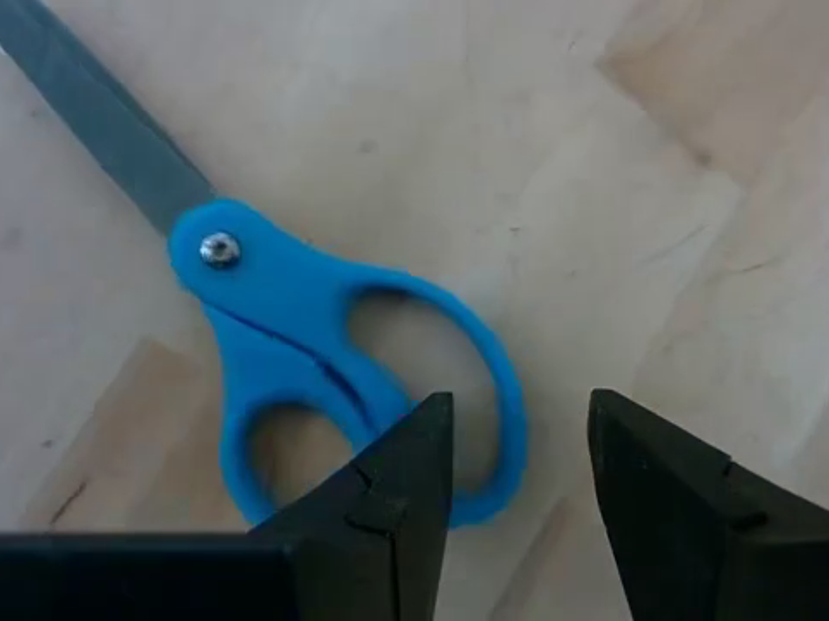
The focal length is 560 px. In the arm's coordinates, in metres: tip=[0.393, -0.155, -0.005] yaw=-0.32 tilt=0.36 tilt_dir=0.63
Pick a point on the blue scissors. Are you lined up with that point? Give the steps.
Blue scissors: pixel (277, 290)
Going straight down, the gripper lands at: (520, 410)
Error right in the image ~ -0.045 m
Error up in the image ~ 0.025 m
Image right, in the arm's axes = (cos(yaw), sin(yaw)) = (cos(-0.32), sin(-0.32)) = (0.949, -0.315)
Image up, in the arm's axes = (-sin(yaw), cos(yaw)) = (0.315, 0.949)
Move = error right * image right + error up * image up = -0.045 * (0.949, -0.315) + 0.025 * (0.315, 0.949) = (-0.035, 0.038) m
Goal = tip + move = (0.393, -0.155) + (-0.035, 0.038) = (0.358, -0.117) m
Distance to move = sqrt((-0.035)**2 + 0.038**2) = 0.052 m
Lined up (within 0.02 m)? 0.052 >= 0.02, so no
